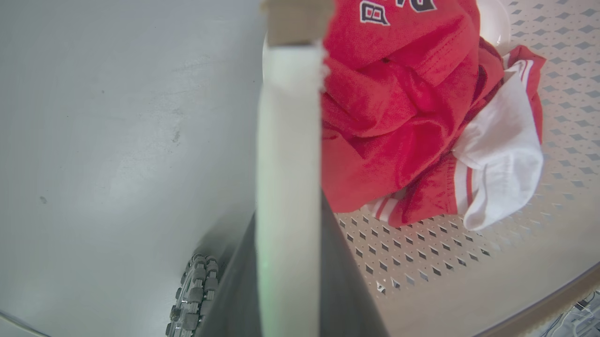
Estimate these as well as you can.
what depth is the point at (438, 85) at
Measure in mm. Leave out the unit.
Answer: 167
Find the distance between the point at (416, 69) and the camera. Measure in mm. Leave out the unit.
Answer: 156
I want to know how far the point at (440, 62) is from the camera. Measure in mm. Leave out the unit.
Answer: 157
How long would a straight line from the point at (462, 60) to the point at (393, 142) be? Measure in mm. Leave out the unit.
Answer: 75
